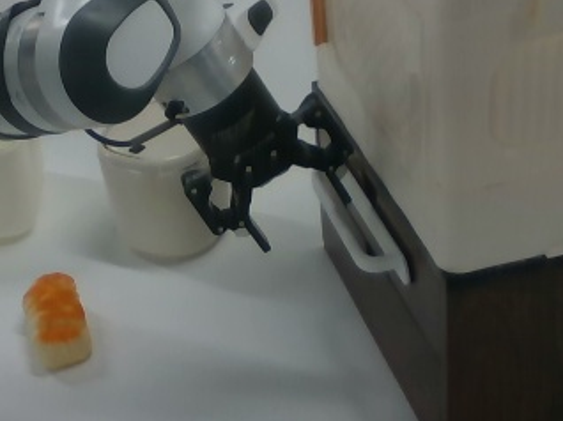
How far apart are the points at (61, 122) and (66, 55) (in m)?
0.061
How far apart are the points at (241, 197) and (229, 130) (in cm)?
8.1
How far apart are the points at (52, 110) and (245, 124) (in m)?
0.177
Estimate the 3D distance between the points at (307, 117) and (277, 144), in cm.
3.4
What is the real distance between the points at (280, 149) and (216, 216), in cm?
8.4
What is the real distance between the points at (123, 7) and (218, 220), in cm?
25.5
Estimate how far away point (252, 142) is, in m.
0.872
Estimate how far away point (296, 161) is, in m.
0.912
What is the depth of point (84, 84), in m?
0.733
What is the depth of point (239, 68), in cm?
84.2
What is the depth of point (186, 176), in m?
0.929
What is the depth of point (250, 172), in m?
0.907
